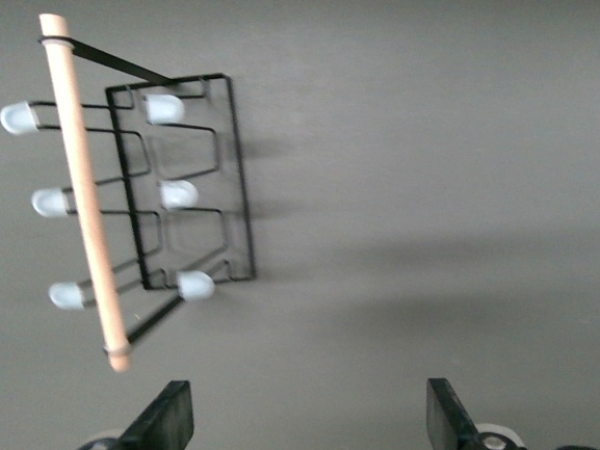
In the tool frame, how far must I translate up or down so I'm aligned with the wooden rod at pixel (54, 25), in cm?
20.0 up

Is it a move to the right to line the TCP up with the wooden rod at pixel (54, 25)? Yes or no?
No.

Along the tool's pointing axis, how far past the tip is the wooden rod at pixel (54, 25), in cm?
11.1

